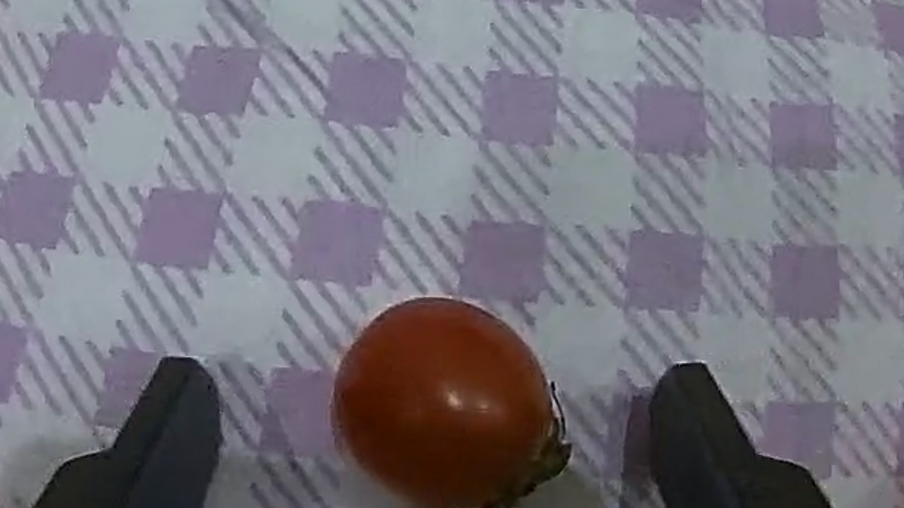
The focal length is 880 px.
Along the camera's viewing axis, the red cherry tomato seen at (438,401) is 10.3 cm out.
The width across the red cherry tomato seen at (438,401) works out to 2.8 cm.
